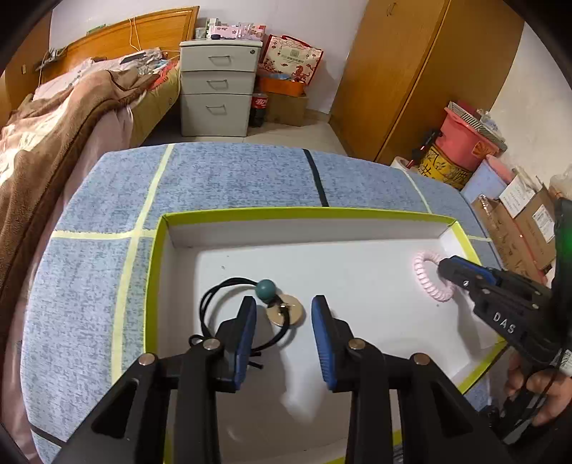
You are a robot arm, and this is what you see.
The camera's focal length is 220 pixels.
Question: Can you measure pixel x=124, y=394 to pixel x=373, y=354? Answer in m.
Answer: 0.091 metres

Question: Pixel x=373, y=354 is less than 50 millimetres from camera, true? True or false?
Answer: false

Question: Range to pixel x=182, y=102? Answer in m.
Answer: 0.880 metres

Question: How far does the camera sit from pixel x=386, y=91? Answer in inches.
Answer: 30.1 inches

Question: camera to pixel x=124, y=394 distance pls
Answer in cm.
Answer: 4.7 centimetres

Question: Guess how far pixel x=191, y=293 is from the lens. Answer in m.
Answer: 0.126 metres

